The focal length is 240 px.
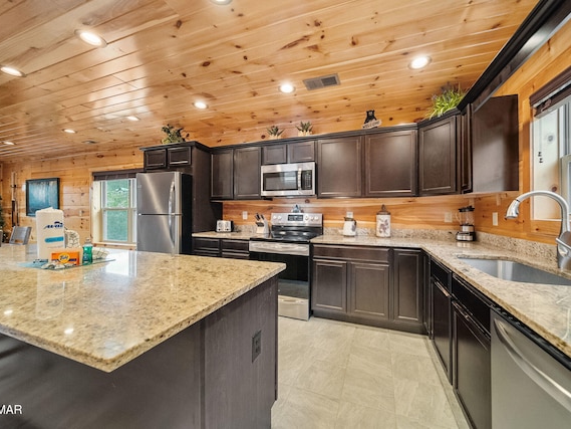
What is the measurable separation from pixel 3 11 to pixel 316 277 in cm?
309

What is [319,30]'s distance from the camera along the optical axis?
1.66 m

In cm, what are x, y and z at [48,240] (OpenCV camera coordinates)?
(-134, 15, 143)

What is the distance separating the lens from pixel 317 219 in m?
3.27

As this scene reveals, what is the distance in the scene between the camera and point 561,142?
153cm

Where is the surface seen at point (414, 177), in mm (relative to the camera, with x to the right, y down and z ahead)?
(1450, -415, 2578)

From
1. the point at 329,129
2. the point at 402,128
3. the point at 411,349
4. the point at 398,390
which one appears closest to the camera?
the point at 398,390

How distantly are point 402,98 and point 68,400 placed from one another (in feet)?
11.1

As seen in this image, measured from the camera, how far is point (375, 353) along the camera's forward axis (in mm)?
2070

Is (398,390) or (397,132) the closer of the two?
(398,390)

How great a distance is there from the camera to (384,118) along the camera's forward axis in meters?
3.01

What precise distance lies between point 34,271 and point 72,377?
2.37 ft

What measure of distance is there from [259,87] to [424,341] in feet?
9.88

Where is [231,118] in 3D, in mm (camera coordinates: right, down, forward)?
(-738, -1342, 3365)

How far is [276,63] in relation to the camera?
6.80ft

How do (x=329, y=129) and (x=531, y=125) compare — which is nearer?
(x=531, y=125)

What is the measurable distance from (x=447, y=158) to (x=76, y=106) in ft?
14.0

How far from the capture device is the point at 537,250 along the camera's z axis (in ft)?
5.13

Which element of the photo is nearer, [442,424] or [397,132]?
[442,424]

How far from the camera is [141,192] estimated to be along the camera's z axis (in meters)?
3.49

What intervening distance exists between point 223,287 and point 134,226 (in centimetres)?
463

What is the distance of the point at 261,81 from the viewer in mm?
2383

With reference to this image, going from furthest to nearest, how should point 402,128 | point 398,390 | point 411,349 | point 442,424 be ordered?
point 402,128
point 411,349
point 398,390
point 442,424
